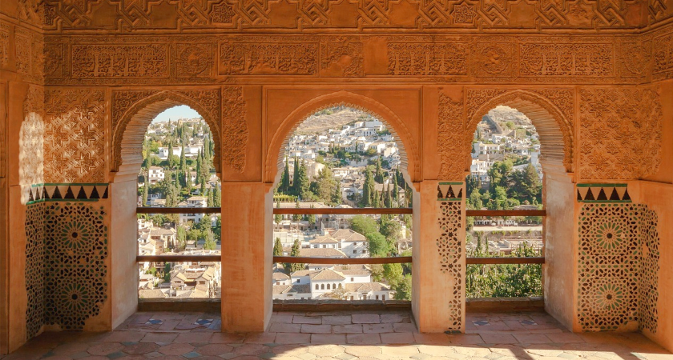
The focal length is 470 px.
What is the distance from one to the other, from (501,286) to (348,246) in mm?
2002

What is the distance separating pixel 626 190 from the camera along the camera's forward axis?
4949 millimetres

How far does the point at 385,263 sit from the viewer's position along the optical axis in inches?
221

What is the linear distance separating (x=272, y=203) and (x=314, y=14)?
6.84 feet

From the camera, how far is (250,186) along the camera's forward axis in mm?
4945

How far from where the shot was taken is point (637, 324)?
497 cm

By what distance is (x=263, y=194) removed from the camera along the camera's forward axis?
494 cm

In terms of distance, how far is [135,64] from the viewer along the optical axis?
4914mm

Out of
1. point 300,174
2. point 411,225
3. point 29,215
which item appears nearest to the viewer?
point 29,215

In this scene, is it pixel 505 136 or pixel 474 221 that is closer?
pixel 474 221

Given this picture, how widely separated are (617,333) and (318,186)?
12.9 ft

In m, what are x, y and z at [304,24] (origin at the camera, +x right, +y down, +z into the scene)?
(-0.33, -1.62, 4.92)

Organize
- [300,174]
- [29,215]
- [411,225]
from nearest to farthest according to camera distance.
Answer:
[29,215] < [411,225] < [300,174]

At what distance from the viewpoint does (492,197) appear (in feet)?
21.8

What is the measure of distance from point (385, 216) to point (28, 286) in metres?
4.02

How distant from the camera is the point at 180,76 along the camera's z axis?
4.92 meters

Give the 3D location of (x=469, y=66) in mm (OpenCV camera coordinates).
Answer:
(1378, -1187, 4914)

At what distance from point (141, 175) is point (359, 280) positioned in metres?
3.28

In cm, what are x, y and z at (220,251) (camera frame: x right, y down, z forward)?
(-130, 81, 532)

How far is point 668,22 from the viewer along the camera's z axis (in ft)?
14.7

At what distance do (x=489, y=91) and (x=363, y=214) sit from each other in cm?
196

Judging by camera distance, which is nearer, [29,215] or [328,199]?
[29,215]
